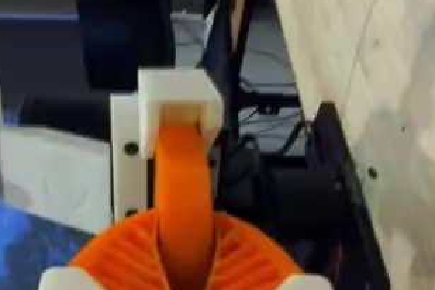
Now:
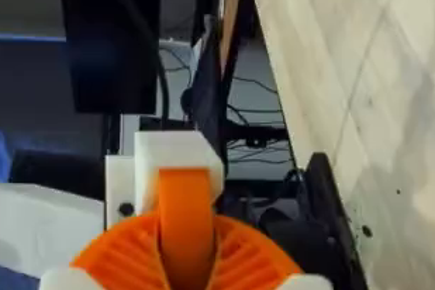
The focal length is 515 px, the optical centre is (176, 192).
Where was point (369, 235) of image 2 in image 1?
[375, 177]
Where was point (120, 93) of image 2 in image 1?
[132, 70]
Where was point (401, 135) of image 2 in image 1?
[406, 72]
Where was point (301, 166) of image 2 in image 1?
[310, 118]
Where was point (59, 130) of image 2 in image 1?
hidden
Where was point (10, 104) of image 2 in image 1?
[24, 86]
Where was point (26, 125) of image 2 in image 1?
hidden
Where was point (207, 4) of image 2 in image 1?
out of view
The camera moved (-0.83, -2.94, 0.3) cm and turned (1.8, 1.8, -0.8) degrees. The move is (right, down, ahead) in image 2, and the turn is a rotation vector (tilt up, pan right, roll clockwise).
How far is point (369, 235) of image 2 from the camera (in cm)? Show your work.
Same point in image 1: (375, 177)
Lens distortion: small
With the camera's turn undone = (375, 177) rotated by (-1.8, -1.8, 0.8) degrees = (357, 196)
Parallax in y = 196 - 235 = -39 px
Pixels from centre = 196 - 192 = 4 px
Depth = (focal length · move down - pixels from centre · move ahead) / parallax = (515 · (-2.94) - 4 · 0.3) / (-39) = (-1514.1 - 1.2) / (-39) = -1515.3 / (-39) = 38.9 cm
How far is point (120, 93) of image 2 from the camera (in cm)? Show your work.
Same point in image 1: (132, 70)
Lens distortion: small
With the camera's turn undone = (132, 70) rotated by (-1.8, -1.8, 0.8) degrees = (118, 86)
Parallax in y = 86 - 93 = -7 px, too small to triangulate
Depth ≈ 208.1 cm
